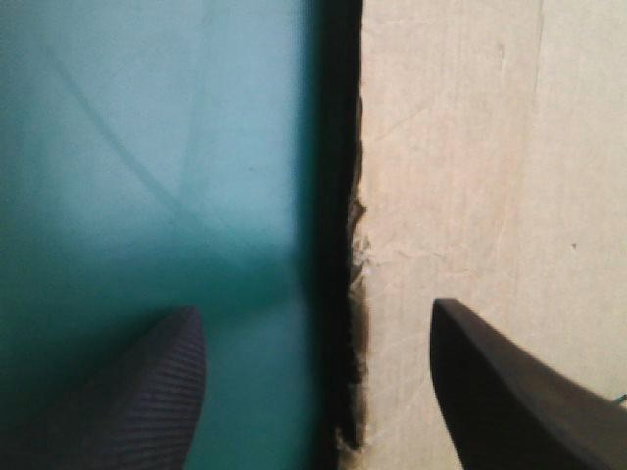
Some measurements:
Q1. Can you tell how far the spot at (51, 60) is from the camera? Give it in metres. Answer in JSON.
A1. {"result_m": 0.101}

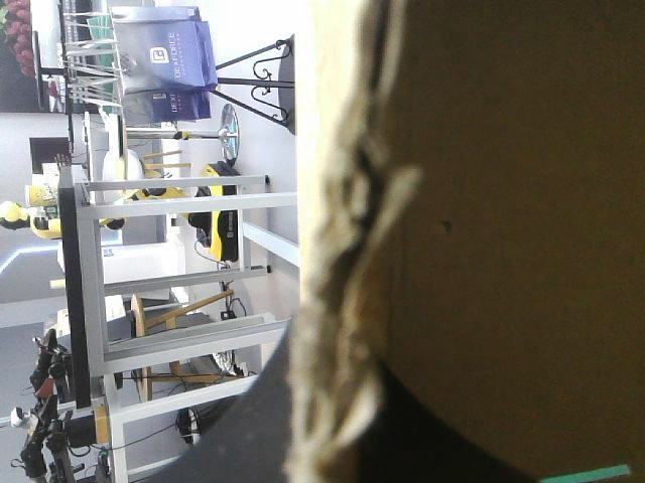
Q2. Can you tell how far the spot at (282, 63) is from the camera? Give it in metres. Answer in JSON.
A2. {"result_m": 3.437}

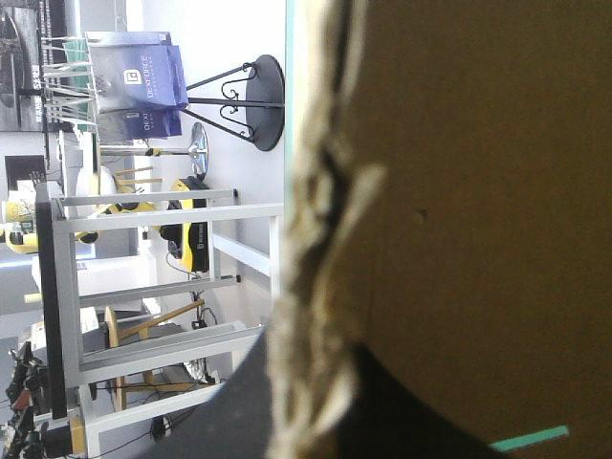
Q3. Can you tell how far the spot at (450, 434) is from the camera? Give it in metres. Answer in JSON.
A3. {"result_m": 0.062}

